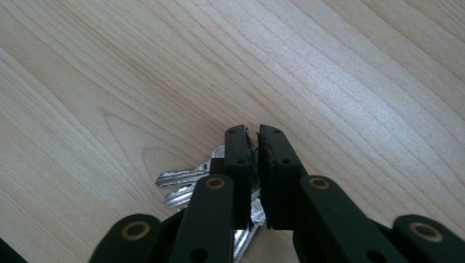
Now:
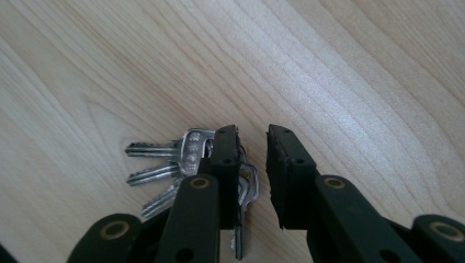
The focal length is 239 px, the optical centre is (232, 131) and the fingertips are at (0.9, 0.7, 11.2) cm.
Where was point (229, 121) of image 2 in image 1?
[254, 120]
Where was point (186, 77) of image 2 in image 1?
[205, 79]
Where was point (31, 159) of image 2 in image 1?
[54, 179]
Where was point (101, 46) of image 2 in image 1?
[113, 56]
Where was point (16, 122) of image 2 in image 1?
[36, 142]
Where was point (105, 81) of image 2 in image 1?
[121, 92]
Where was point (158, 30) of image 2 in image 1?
[171, 32]
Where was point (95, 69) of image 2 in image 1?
[110, 80]
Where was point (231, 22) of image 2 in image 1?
[248, 16]
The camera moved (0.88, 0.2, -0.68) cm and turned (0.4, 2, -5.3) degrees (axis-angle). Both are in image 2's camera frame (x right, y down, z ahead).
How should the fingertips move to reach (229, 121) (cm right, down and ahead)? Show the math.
Same point in image 1: (254, 120)
Lens distortion: small
With the camera's turn undone = (254, 120) rotated by (-0.4, -2, 5.3) degrees = (246, 123)
Shift in x = 246 - 229 = 17 px
Pixels from centre = 246 - 232 = 14 px
Depth = (focal length × move right - pixels from centre × move ahead) / shift = (239 × 0.88 - 14 × (-0.68)) / 17 = (210.32 - (-9.52)) / 17 = 219.84 / 17 = 12.9 cm
Right of the camera = (x - centre x) × depth / focal length = (229 - 232) × 12.9 / 239 = -0.2 cm
Down from the camera = (y - centre y) × depth / focal length = (121 - 131) × 12.9 / 239 = -0.5 cm
From the fingertips = (right, down, depth) - fingertips = (-0.2, -0.5, 12.9) - (0.9, 0.7, 11.2) = (-1.1, -1.2, 1.7) cm
Is that point where the fingertips would close? no
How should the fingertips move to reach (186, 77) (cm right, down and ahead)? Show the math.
Same point in image 1: (205, 79)
Lens distortion: small
With the camera's turn undone = (205, 79) rotated by (-0.4, -2, 5.3) degrees = (201, 78)
Shift in x = 201 - 186 = 15 px
Pixels from centre = 201 - 232 = -31 px
Depth = (focal length × move right - pixels from centre × move ahead) / shift = (239 × 0.88 - (-31) × (-0.68)) / 15 = (210.32 - 21.08) / 15 = 189.24 / 15 = 12.6 cm
Right of the camera = (x - centre x) × depth / focal length = (186 - 232) × 12.6 / 239 = -2.4 cm
Down from the camera = (y - centre y) × depth / focal length = (77 - 131) × 12.6 / 239 = -2.8 cm
From the fingertips = (right, down, depth) - fingertips = (-2.4, -2.8, 12.6) - (0.9, 0.7, 11.2) = (-3.3, -3.5, 1.4) cm
Is that point where the fingertips would close? no
